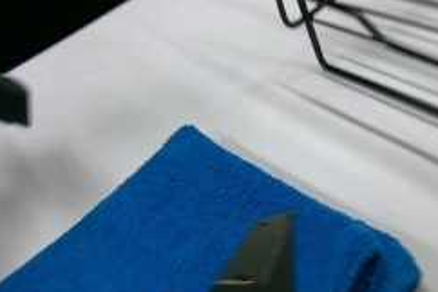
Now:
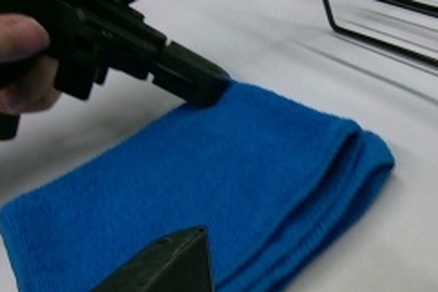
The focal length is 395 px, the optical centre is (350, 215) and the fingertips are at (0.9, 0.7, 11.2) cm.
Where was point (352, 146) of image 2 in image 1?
[371, 271]
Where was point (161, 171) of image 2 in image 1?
[118, 284]
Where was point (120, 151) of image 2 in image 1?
[61, 251]
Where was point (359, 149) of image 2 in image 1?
[380, 273]
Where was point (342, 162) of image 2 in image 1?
[359, 291]
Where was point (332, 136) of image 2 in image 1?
[342, 258]
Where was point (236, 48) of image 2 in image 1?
[206, 90]
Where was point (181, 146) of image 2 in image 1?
[143, 243]
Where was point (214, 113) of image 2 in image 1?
[176, 190]
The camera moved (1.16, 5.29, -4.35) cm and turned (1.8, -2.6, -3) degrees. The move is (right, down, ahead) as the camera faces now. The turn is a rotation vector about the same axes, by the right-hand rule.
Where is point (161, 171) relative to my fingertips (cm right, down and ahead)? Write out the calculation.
In image 1: (118, 284)
Lens distortion: small
Without the rotation = (118, 284) rotated by (-1.8, 2.6, 3) degrees = (137, 283)
Shift in y = 283 − 171 = 112 px
Pixels from centre = 283 − 215 = 68 px
Depth = (focal length × move down − pixels from centre × move ahead) ÷ shift = (395 × 5.29 − 68 × (-4.35)) ÷ 112 = (2089.55 − (-295.8)) ÷ 112 = 2385.35 ÷ 112 = 21.3 cm
Right of the camera = (x − centre x) × depth ÷ focal length = (161 − 350) × 21.3 ÷ 395 = -10.2 cm
Down from the camera = (y − centre y) × depth ÷ focal length = (171 − 215) × 21.3 ÷ 395 = -2.4 cm
From the fingertips = (right, down, depth) − fingertips = (-10.2, -2.4, 21.3) − (0.9, 0.7, 11.2) = (-11.1, -3.1, 10.1) cm
Between the fingers? no
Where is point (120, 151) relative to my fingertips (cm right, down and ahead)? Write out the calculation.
In image 1: (61, 251)
Lens distortion: small
Without the rotation = (61, 251) rotated by (-1.8, 2.6, 3) degrees = (85, 248)
Shift in y = 248 − 151 = 97 px
Pixels from centre = 248 − 215 = 33 px
Depth = (focal length × move down − pixels from centre × move ahead) ÷ shift = (395 × 5.29 − 33 × (-4.35)) ÷ 97 = (2089.55 − (-143.55)) ÷ 97 = 2233.1 ÷ 97 = 23.0 cm
Right of the camera = (x − centre x) × depth ÷ focal length = (120 − 350) × 23.0 ÷ 395 = -13.4 cm
Down from the camera = (y − centre y) × depth ÷ focal length = (151 − 215) × 23.0 ÷ 395 = -3.7 cm
From the fingertips = (right, down, depth) − fingertips = (-13.4, -3.7, 23.0) − (0.9, 0.7, 11.2) = (-14.3, -4.4, 11.8) cm
Between the fingers? no
